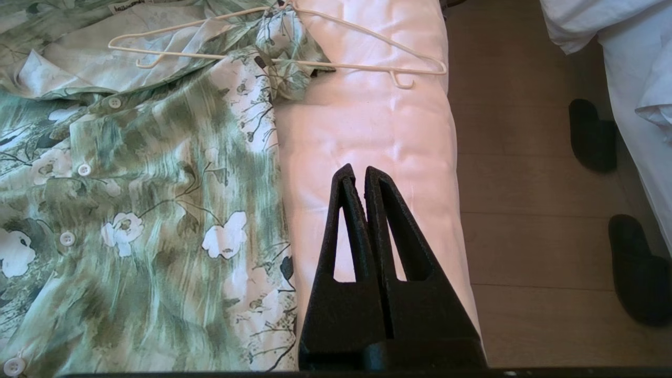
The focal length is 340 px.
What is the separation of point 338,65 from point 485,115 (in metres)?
0.943

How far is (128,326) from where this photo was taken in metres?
0.261

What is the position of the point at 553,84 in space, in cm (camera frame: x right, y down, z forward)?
(80.2, -39.4, 122.8)

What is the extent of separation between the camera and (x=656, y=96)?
0.551 metres

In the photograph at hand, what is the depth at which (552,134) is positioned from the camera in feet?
3.689

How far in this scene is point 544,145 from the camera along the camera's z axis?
1.105m

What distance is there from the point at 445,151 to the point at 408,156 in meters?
0.055

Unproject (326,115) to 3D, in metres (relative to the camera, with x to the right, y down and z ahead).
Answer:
(-0.011, -0.084, 0.372)

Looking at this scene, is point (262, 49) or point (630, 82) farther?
point (630, 82)

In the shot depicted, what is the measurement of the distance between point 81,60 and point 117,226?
0.281m

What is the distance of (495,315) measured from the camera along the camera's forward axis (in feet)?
2.844

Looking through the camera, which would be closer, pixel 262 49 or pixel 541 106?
pixel 262 49

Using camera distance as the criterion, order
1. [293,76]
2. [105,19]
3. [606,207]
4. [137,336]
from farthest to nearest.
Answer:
[606,207], [105,19], [293,76], [137,336]

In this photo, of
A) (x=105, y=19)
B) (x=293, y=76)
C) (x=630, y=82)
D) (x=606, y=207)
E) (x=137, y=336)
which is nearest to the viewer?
(x=137, y=336)

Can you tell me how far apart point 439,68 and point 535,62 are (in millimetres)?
1123

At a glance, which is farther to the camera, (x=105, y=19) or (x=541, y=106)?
(x=541, y=106)

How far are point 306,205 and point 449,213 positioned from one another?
0.157 m

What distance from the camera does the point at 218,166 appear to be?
1.115 ft

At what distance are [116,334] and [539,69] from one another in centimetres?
150.0

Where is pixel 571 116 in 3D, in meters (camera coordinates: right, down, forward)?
(0.817, -0.261, 1.151)

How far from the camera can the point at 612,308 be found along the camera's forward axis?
0.859 m

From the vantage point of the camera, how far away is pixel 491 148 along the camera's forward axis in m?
1.110

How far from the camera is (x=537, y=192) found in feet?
3.366
